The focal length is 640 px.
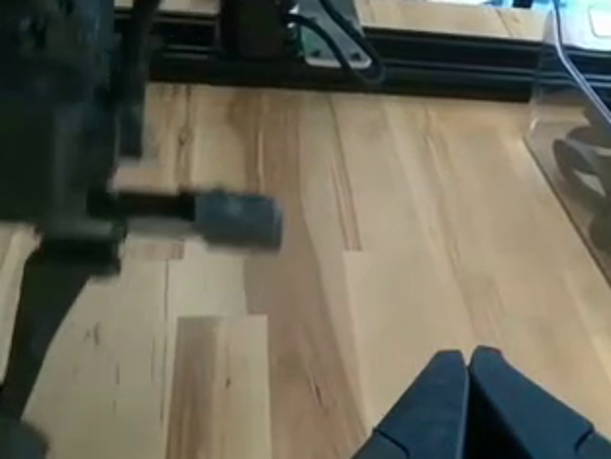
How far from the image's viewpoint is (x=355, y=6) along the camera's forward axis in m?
0.582

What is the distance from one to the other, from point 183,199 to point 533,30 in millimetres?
470

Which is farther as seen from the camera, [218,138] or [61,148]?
[218,138]

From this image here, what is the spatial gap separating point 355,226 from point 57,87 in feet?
0.756

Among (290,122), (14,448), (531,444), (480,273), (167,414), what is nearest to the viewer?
(531,444)

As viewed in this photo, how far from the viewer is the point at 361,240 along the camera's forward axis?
381 mm

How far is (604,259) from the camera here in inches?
14.79

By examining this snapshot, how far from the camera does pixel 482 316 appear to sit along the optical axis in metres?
0.341

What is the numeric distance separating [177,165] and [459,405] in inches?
14.24

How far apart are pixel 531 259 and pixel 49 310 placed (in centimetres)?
26.9

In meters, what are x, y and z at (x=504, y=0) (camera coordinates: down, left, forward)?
(-0.970, -0.846, 2.647)

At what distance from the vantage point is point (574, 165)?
0.405 meters

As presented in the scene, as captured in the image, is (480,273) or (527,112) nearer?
(480,273)

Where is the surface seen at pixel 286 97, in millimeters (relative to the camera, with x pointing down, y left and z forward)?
(-98, 11, 490)

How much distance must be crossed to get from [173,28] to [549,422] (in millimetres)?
488

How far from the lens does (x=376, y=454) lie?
6.7cm

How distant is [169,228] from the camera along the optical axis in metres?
0.231

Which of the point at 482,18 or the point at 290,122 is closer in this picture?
the point at 290,122

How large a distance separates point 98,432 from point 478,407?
0.240 meters

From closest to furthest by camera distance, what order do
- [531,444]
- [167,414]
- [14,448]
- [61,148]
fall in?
[531,444] < [61,148] < [14,448] < [167,414]

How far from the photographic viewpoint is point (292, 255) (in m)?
0.368

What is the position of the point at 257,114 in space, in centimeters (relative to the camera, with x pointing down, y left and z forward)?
(-8.1, 3.1, 46.9)

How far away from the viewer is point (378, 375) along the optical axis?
0.310m
